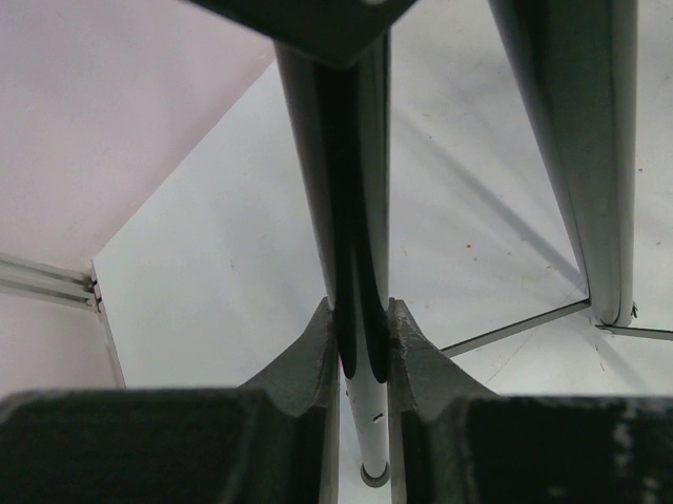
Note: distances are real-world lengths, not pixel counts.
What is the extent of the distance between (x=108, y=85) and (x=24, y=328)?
27.4cm

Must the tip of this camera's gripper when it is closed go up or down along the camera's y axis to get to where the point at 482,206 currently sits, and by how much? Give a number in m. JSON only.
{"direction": "up", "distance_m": 0.052}

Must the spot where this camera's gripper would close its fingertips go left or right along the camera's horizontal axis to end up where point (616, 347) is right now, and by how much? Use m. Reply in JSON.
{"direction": "right", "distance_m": 0.148}

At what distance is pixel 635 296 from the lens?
9.66 inches

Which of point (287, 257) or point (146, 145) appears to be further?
point (146, 145)

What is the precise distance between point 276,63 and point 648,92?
14.35 inches

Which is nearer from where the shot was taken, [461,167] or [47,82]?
[461,167]

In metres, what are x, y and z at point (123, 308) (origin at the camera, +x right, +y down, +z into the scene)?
(-0.229, 0.061, 0.509)

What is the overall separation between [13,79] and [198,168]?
17.3 cm

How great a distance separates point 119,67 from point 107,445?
50.0 centimetres

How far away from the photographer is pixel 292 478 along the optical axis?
41 millimetres

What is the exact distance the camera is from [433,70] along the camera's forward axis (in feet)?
1.242

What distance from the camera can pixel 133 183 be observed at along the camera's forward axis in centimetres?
53.9

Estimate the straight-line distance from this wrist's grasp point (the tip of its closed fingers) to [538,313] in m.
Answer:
0.170

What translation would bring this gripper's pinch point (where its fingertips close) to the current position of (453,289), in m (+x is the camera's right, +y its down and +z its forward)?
(0.071, 0.007, 0.160)

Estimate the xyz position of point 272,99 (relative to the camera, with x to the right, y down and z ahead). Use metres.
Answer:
(-0.066, -0.161, 0.484)

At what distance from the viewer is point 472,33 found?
36.8cm

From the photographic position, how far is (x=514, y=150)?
316 mm

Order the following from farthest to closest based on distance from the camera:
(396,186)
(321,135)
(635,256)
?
(396,186), (635,256), (321,135)

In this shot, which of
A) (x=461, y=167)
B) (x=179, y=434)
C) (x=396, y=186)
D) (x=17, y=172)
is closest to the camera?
(x=179, y=434)

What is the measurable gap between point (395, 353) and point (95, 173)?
51.0cm

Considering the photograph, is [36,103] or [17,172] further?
[17,172]

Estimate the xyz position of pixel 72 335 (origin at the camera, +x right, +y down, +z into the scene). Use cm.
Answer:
(-30.4, 9.7, 54.8)

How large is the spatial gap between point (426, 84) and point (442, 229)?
13.5 centimetres

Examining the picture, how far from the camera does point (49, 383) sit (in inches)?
19.06

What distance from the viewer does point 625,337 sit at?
242 mm

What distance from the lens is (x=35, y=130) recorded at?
458mm
